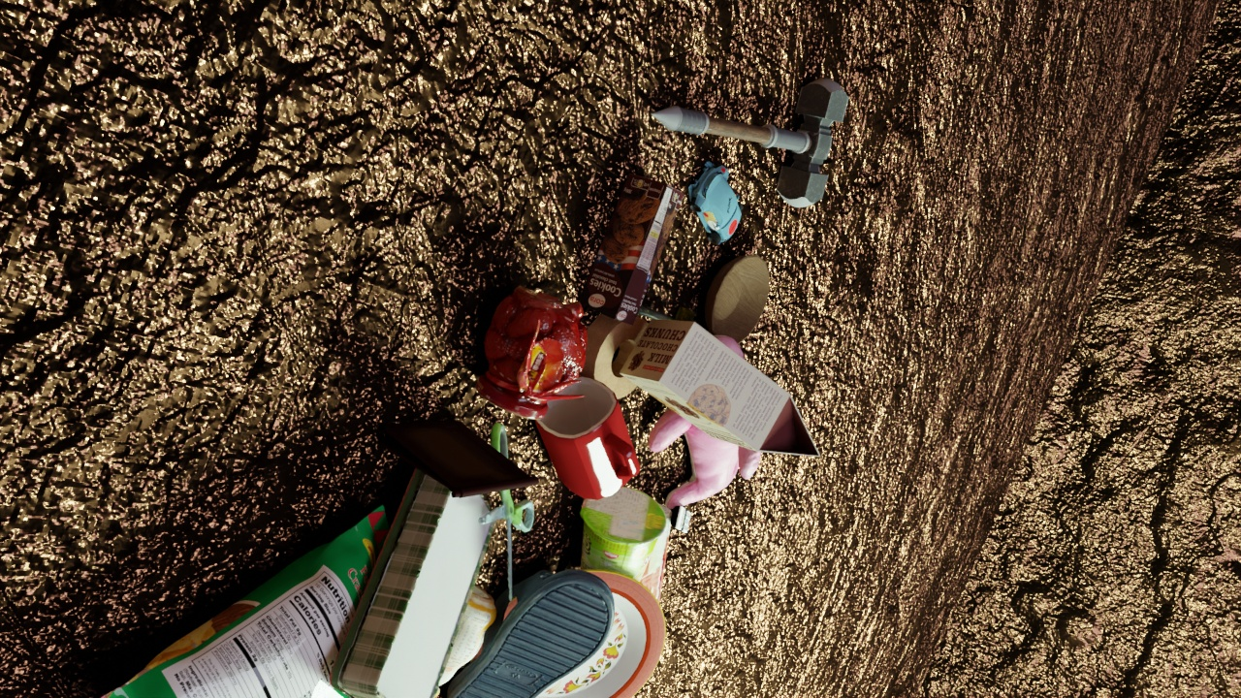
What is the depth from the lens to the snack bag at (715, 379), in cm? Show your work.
Edges: (637, 333), (817, 455)
Physical span across the line of sight: about 23.1 cm
Span in the image = sqrt((817 - 637)^2 + (455 - 333)^2) = 217 px
Focal length: about 890 px
Depth = focal length * physical span / span in the image = 890 * 23.1 / 217 = 94.7 cm
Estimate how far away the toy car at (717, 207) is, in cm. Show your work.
Edges: (704, 165), (730, 237)
Physical span across the line of sight: about 8.7 cm
Span in the image = sqrt((730 - 704)^2 + (237 - 165)^2) = 77 px
Depth = focal length * physical span / span in the image = 890 * 8.7 / 77 = 100.6 cm
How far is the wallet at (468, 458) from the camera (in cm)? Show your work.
Edges: (381, 428), (537, 481)
Physical span across the line of sight: about 14.1 cm
Span in the image = sqrt((537 - 381)^2 + (481 - 428)^2) = 165 px
Depth = focal length * physical span / span in the image = 890 * 14.1 / 165 = 76.1 cm
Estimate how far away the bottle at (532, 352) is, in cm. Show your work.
Edges: (532, 289), (532, 418)
Physical span across the line of sight: about 11.6 cm
Span in the image = 418 - 289 = 129 px
Depth = focal length * physical span / span in the image = 890 * 11.6 / 129 = 80.0 cm
